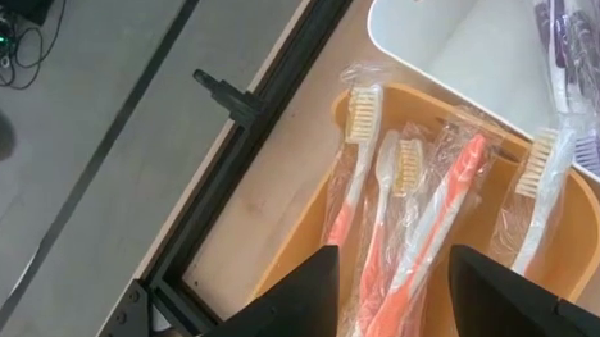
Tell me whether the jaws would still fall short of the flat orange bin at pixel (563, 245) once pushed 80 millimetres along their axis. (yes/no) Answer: no
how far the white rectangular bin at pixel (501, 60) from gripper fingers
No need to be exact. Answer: 0.20 metres
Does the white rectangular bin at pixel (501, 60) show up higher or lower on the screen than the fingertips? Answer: higher
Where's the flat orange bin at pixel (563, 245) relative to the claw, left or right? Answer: right
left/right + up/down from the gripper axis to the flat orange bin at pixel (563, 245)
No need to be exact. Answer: 0.07 metres right, 0.02 metres down
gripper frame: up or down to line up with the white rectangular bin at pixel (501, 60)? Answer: up
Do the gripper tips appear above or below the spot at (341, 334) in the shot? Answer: above
